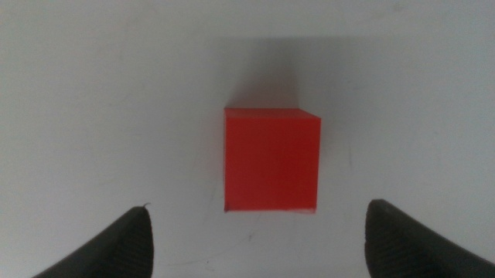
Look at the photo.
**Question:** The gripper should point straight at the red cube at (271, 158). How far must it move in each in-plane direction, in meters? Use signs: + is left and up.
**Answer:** -0.008, 0.002

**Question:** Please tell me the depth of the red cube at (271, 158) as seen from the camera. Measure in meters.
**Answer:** 0.170

